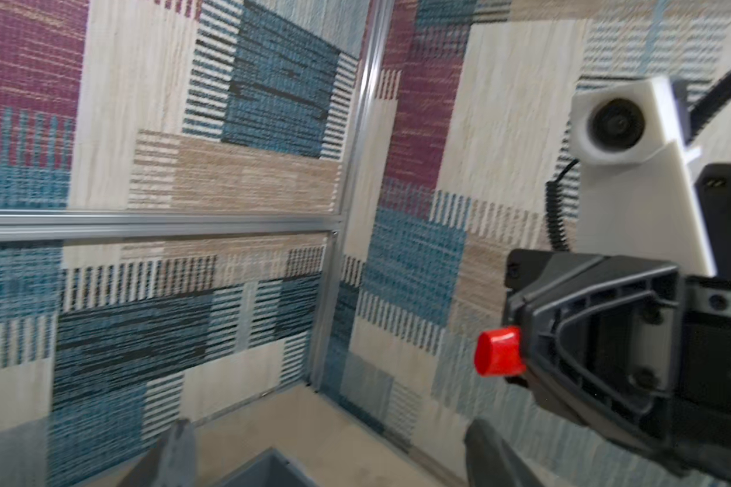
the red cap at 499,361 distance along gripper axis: 0.025 meters
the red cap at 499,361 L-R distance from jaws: 0.050 meters to the right
